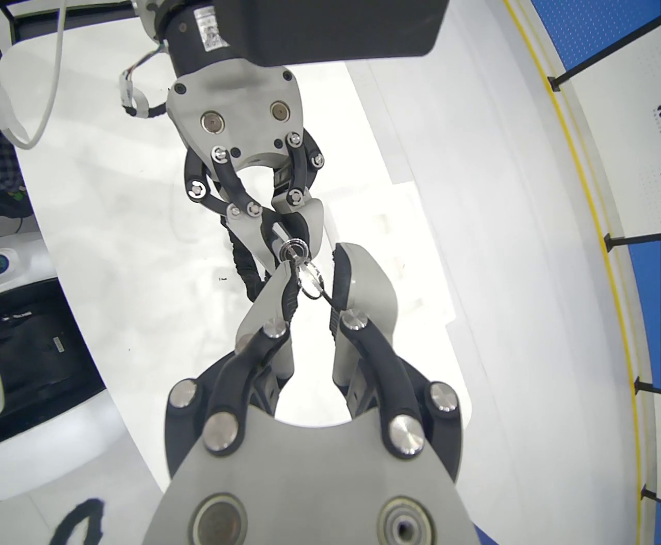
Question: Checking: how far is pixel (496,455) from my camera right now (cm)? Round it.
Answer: Its depth is about 137 cm.

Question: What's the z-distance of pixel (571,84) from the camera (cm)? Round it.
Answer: I'd say 207 cm.

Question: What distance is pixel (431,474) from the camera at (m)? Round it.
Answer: Looks like 0.05 m.

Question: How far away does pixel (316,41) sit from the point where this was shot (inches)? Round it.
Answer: Close to 2 in.

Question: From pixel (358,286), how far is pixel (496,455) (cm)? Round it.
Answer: 200 cm or so.

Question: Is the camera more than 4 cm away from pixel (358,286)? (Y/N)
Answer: Y

